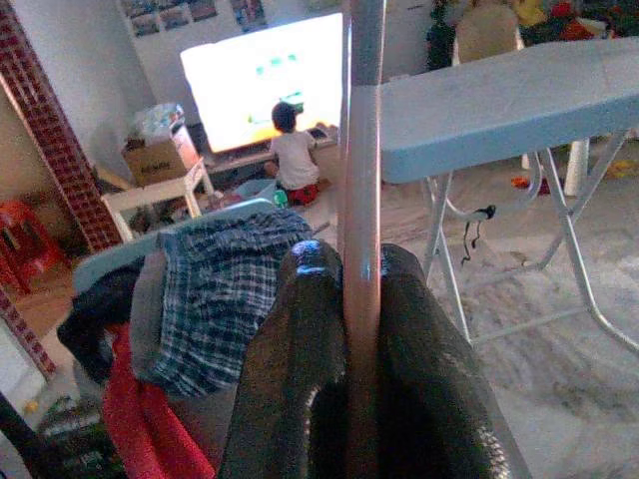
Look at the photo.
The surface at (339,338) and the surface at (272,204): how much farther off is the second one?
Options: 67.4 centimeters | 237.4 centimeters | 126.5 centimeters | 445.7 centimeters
67.4 centimeters
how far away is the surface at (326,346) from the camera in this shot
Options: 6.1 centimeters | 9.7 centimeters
6.1 centimeters
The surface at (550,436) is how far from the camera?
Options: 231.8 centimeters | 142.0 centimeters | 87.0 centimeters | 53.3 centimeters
87.0 centimeters
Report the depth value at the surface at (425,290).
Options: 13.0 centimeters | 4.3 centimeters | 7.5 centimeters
7.5 centimeters
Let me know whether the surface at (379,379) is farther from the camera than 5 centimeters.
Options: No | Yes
Yes
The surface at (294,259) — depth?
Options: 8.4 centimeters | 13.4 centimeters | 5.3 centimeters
8.4 centimeters
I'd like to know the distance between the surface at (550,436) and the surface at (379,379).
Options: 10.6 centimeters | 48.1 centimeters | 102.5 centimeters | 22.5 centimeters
102.5 centimeters
